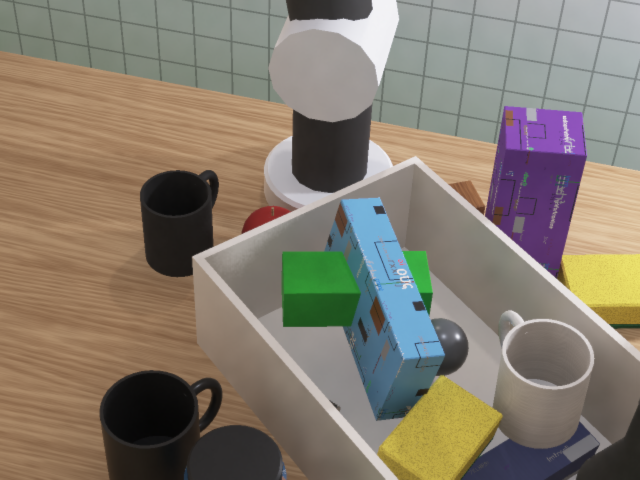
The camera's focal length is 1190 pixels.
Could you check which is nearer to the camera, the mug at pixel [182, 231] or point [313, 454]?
Point [313, 454]
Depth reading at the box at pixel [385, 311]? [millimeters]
1000 millimetres
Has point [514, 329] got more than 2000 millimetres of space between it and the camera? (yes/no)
No
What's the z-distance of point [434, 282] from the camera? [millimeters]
1235 millimetres
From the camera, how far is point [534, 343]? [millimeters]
1048 millimetres
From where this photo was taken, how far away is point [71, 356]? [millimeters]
1152 millimetres
